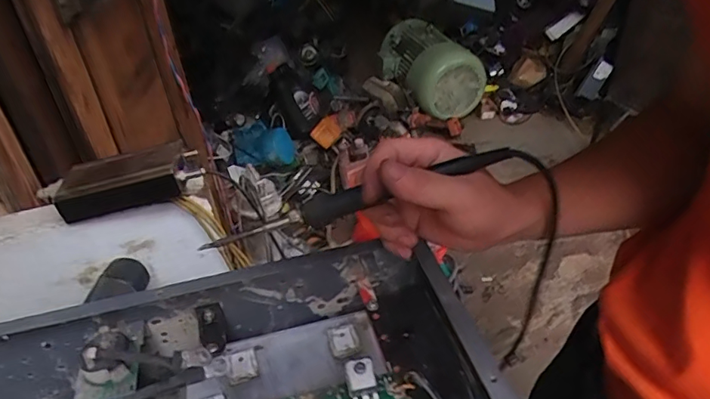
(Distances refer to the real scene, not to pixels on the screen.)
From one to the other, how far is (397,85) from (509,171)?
2.221 ft

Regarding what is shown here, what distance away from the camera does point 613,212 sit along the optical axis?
404 millimetres

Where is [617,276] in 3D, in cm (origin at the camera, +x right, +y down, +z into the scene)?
(22.6, 6.7, 43.7)

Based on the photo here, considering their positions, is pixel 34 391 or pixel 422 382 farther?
pixel 34 391

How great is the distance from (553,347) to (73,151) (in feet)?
4.53

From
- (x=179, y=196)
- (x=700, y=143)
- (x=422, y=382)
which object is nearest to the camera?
(x=422, y=382)

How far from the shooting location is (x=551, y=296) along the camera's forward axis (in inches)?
62.85

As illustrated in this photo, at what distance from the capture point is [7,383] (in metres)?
0.42

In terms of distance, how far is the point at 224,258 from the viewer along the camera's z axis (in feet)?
2.33

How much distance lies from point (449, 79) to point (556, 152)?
0.58 metres

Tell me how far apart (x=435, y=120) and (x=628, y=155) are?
194.1 cm

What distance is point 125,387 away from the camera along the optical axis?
1.180 feet

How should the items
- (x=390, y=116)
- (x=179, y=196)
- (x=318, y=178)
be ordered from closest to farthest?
(x=179, y=196) → (x=318, y=178) → (x=390, y=116)

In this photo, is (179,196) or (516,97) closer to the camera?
(179,196)

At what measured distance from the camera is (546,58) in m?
2.52

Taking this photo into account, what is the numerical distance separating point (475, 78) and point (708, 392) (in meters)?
2.19

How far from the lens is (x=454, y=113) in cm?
231.9

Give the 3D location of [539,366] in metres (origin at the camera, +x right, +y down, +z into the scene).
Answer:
(0.543, 0.490, 1.495)

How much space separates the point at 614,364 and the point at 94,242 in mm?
583

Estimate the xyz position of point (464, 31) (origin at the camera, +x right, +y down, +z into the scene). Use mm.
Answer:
(565, -864, 2615)

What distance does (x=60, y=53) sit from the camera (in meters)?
0.94

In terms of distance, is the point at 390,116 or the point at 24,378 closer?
the point at 24,378

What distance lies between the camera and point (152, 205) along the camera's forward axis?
0.63 metres
